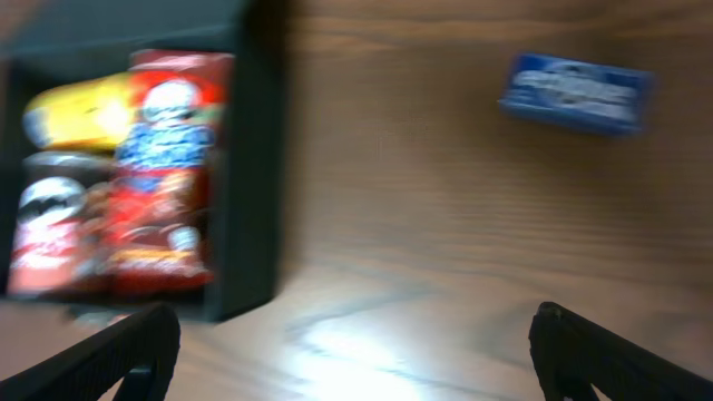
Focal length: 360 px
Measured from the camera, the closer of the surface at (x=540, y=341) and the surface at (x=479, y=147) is the surface at (x=540, y=341).
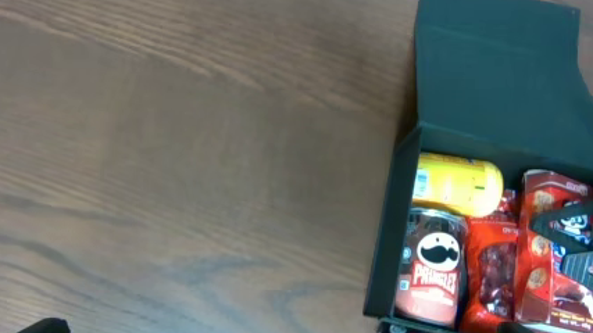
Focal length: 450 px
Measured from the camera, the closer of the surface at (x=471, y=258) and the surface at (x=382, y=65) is the surface at (x=471, y=258).
